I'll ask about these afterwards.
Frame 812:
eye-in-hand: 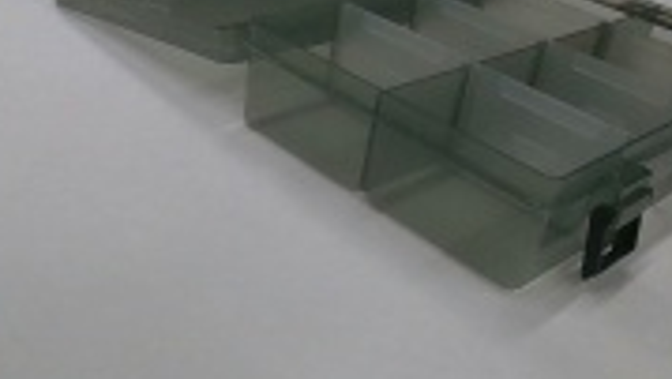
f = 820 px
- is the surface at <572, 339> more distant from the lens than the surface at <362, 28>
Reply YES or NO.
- NO
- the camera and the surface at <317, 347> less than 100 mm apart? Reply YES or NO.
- NO
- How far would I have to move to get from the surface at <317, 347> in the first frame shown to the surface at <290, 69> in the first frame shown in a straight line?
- 107 mm
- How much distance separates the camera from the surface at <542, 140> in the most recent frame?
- 278 mm
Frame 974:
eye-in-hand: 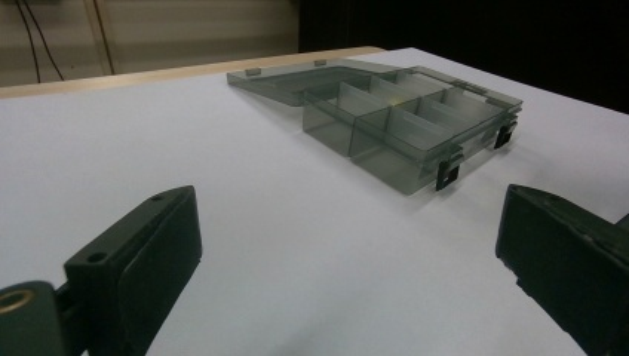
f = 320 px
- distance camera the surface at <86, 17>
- 1165 mm
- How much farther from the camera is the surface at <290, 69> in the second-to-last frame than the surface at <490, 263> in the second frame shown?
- 84 mm
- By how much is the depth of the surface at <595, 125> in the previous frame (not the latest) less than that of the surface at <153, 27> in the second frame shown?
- 1089 mm
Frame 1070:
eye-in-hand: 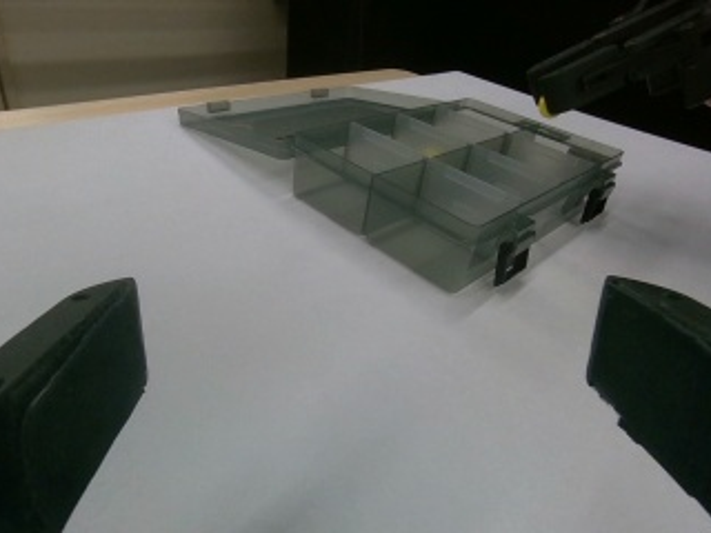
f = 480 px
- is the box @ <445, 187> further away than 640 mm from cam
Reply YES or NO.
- NO
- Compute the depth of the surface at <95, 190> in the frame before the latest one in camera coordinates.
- 213 mm
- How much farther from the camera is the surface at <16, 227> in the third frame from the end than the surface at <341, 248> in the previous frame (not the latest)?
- 42 mm
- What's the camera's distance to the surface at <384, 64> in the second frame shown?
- 549 mm
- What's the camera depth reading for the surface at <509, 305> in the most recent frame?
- 251 mm
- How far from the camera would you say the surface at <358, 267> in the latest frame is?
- 256 mm
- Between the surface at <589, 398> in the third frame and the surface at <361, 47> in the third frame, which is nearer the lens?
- the surface at <589, 398> in the third frame
